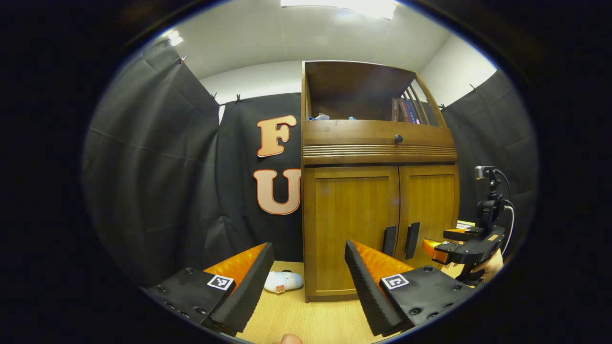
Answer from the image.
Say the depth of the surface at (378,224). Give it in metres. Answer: Roughly 0.375 m from the viewpoint.
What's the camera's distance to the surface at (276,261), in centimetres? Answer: Roughly 85.1 cm from the viewpoint.
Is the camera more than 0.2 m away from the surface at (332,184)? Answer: yes
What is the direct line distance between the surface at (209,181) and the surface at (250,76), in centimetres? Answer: ~127.9 cm
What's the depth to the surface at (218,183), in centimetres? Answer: Around 89.5 cm.
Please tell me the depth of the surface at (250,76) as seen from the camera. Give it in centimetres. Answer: The surface at (250,76) sits about 121.3 cm away.
